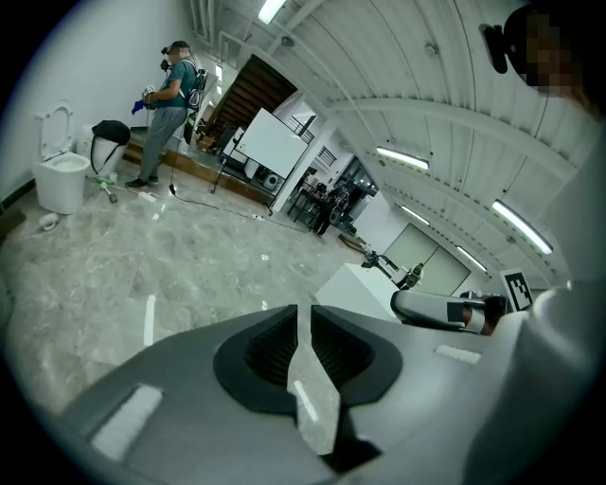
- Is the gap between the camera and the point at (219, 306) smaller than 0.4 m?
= no
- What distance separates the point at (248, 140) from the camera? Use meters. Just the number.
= 2.08
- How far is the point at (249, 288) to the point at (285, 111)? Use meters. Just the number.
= 3.72
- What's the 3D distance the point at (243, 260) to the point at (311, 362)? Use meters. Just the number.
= 1.14
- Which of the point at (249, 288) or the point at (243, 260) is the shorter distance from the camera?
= point at (249, 288)
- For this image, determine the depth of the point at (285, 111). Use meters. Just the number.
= 2.67
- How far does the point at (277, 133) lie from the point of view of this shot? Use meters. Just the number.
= 2.22
